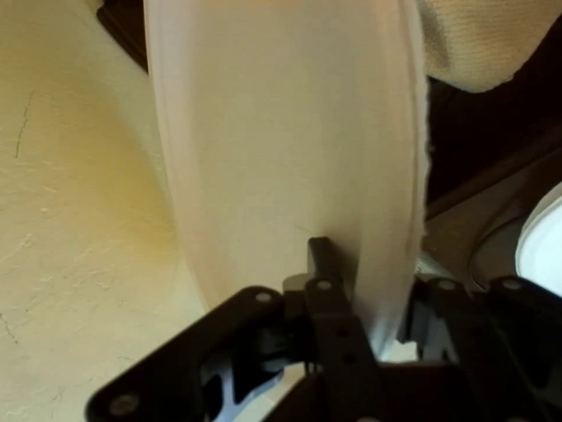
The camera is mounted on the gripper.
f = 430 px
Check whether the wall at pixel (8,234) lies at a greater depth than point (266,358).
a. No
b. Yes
b
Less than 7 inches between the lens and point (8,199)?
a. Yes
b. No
b
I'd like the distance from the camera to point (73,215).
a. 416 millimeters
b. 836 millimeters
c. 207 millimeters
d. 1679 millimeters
a
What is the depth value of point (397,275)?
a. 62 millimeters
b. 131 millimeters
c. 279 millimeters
b
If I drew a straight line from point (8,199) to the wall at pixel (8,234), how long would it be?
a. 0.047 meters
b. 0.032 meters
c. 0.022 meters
b
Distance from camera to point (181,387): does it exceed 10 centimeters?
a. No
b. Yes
a
